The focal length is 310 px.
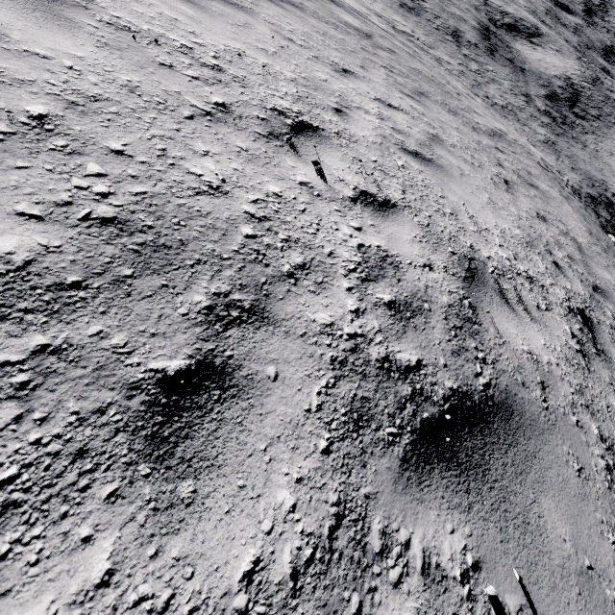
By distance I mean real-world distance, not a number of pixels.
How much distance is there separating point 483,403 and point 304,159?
2.23 meters

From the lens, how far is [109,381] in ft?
3.27

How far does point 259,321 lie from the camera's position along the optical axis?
1.40 meters

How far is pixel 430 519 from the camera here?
4.14ft

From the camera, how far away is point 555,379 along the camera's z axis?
2518 millimetres

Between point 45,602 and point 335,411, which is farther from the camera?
point 335,411

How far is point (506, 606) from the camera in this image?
1.23 meters

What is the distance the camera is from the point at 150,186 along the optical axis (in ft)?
5.07

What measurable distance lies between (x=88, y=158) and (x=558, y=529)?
3009 millimetres

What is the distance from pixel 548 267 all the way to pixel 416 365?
4.14 metres

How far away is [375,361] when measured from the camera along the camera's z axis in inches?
63.1

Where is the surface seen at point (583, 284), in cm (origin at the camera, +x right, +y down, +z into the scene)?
(454, -37, 505)

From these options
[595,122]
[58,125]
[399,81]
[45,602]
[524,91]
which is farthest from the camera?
[595,122]

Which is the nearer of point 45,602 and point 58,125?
point 45,602

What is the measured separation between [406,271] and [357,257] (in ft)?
1.51

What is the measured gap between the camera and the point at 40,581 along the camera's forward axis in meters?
0.71

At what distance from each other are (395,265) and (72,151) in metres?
1.98

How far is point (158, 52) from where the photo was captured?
2.49 m

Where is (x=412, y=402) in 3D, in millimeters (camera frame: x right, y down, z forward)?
(537, 483, 1568)

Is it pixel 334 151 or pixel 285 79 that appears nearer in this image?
pixel 334 151

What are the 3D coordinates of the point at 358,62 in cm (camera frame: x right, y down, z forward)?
(118, -563, 707)

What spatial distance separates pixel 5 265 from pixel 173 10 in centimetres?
403

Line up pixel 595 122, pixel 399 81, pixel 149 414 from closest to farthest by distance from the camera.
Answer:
pixel 149 414, pixel 399 81, pixel 595 122
